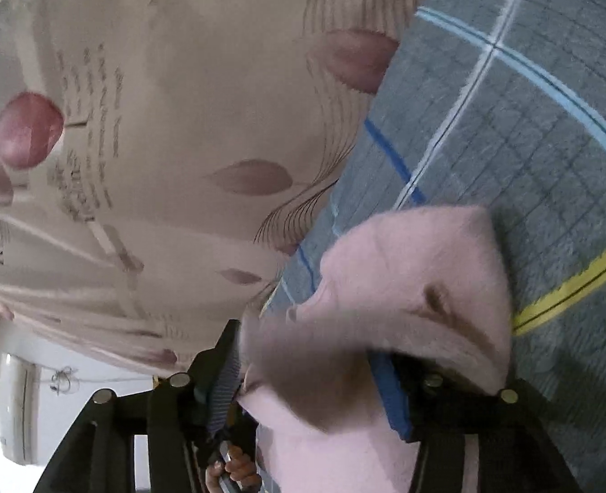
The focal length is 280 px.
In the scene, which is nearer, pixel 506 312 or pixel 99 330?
pixel 506 312

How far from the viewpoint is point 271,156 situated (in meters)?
0.255

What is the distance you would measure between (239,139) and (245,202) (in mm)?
90

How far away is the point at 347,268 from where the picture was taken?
0.216 metres

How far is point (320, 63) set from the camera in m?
0.184

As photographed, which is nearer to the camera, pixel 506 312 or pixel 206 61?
pixel 506 312

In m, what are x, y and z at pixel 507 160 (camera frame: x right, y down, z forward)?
(0.088, -0.038, 0.091)

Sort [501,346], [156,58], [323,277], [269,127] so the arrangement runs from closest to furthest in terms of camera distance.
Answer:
[501,346], [156,58], [269,127], [323,277]

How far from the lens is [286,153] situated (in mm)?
255

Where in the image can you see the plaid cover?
[554, 130]

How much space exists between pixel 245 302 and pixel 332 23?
1.844 ft

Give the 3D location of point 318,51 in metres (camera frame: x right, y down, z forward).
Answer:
(0.012, -0.151, 0.176)

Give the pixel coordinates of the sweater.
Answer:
[419,274]

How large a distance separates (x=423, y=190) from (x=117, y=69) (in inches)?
10.19

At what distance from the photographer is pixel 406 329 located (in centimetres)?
8.5

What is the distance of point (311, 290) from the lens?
14.17 inches

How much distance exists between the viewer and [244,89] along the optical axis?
0.641ft

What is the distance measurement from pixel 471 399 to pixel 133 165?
30.1 centimetres

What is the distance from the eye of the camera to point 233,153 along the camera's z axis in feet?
0.803
